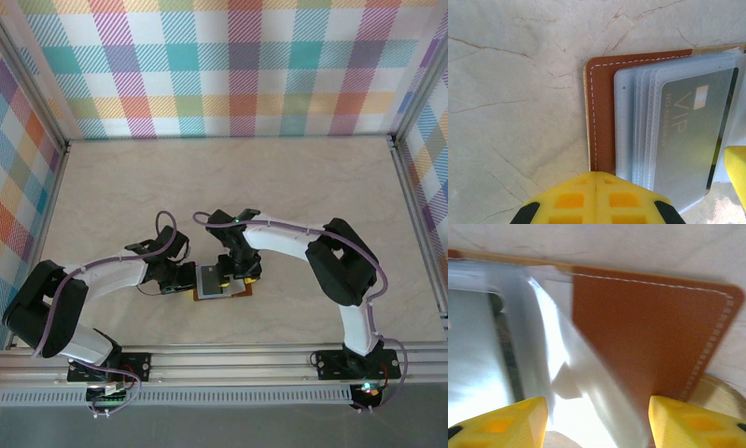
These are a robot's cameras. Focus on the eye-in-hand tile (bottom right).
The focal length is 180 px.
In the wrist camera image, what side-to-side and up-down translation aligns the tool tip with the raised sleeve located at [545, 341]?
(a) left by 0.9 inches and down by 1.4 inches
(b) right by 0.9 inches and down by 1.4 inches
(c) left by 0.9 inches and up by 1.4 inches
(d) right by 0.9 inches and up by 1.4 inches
c
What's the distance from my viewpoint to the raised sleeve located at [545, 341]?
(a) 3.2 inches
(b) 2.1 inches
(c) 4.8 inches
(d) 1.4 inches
a
